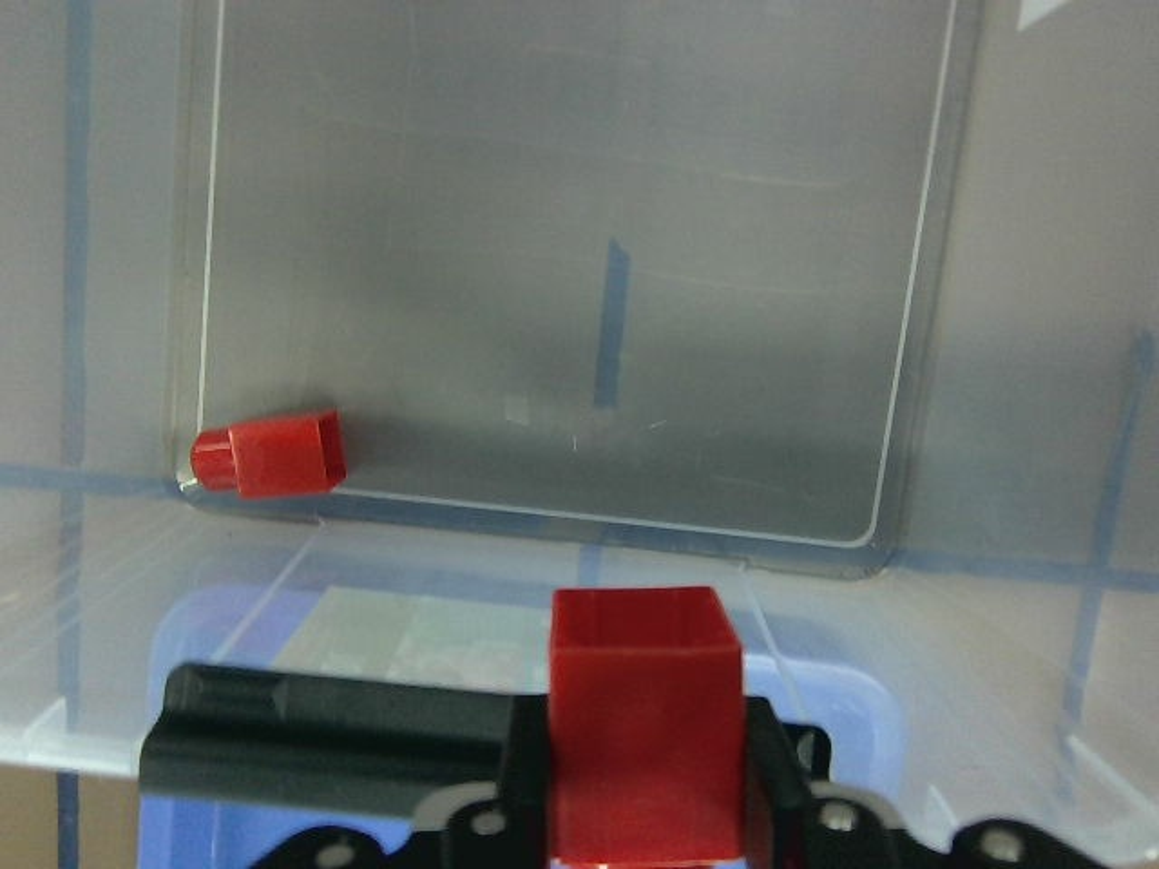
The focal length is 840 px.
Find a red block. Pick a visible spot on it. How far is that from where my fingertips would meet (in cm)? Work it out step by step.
Where the fingertips would meet: at (649, 738), depth: about 16.0 cm
Red block: at (645, 706), depth: about 14.0 cm
Ahead = object depth - fingertip depth = 14.0 - 16.0 = -2.0 cm
Right of the fingertips: about -0.2 cm
Down from the fingertips: about -1.3 cm
Distance = sqrt(ahead^2 + right^2 + down^2) = sqrt((-2.0)^2 + (-0.2)^2 + (-1.3)^2) = 2.4 cm
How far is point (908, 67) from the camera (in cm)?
35.8
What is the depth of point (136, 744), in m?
0.217
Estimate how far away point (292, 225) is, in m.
0.362
